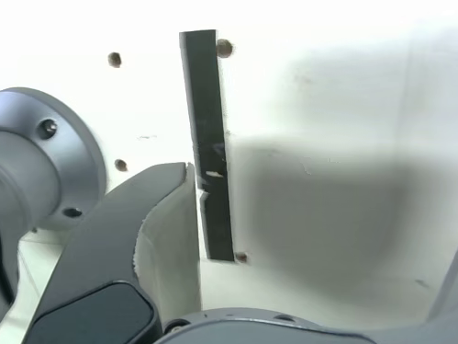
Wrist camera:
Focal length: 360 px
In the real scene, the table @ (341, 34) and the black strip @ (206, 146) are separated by 9 cm, point to point.
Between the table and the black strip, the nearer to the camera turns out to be the table.
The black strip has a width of 2 cm.
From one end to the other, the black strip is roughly 15 cm.
